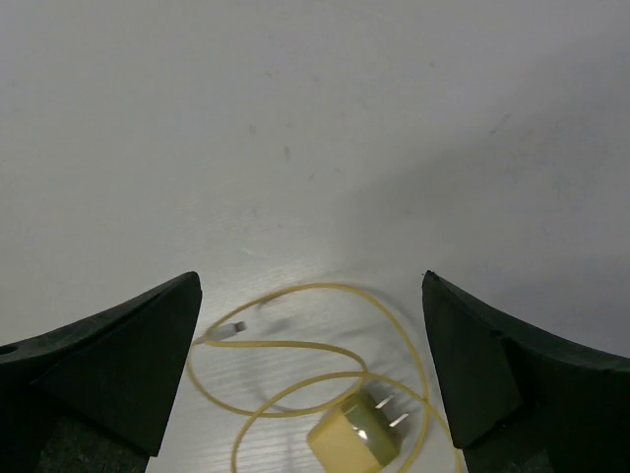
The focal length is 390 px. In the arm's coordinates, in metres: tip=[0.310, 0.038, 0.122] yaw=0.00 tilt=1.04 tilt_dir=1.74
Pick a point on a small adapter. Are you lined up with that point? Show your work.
Small adapter: at (355, 439)
Going straight down, the gripper lands at: (365, 285)
Offset right in the image ≈ -0.002 m
Offset up in the image ≈ -0.089 m
Image right, in the arm's axes = (cos(yaw), sin(yaw)) = (cos(0.00), sin(0.00)) = (1.000, 0.000)
Image up, in the arm's axes = (-sin(yaw), cos(yaw)) = (0.000, 1.000)
Move = offset right · image right + offset up · image up = -0.002 · (1.000, 0.000) + (-0.089) · (0.000, 1.000) = (-0.002, -0.089) m
New position = tip + move = (0.310, 0.038) + (-0.002, -0.089) = (0.308, -0.051) m
Length of the move = √((-0.002)² + (-0.089)²) = 0.089 m
Lined up (within 0.02 m)? 0.089 ≥ 0.02, so no
